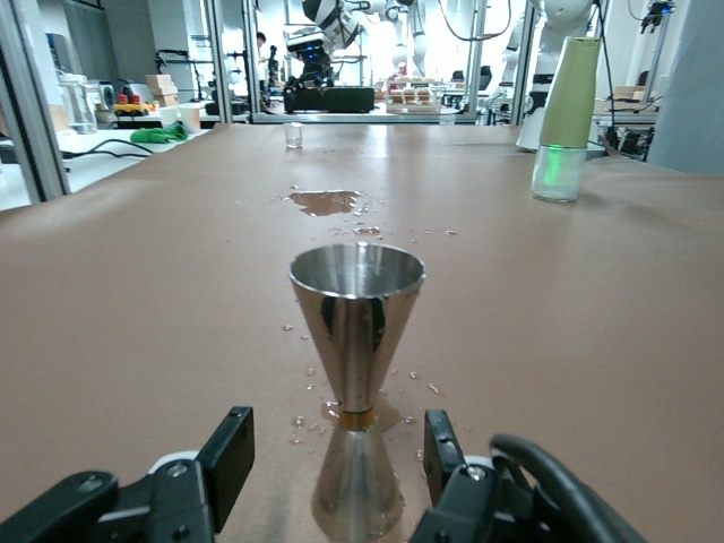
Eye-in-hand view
Tell me the distance between the camera and the surface at (98, 238). Report lengths in cm.

51.8

Checking: how far is the surface at (315, 508) from my camera right now? Report lengths in cm.

19.5

How far back from the lens is the surface at (78, 120)? Report lengths in cm.

158.2

Based on this photo, what's the distance between the surface at (361, 319) and the surface at (306, 241)? Report lengths in cm.

38.6

From the camera's point of view, how much farther is the surface at (371, 446) than the surface at (361, 319)? Report lengths in cm.

5.2

How far is the surface at (236, 292) located from the surface at (315, 508)? Report lengths in cm.

23.3

How far does the surface at (236, 292) lie from the point of view of this shot? Report lengths in cm.

39.0

The surface at (306, 241): less than 90 centimetres from camera?

yep

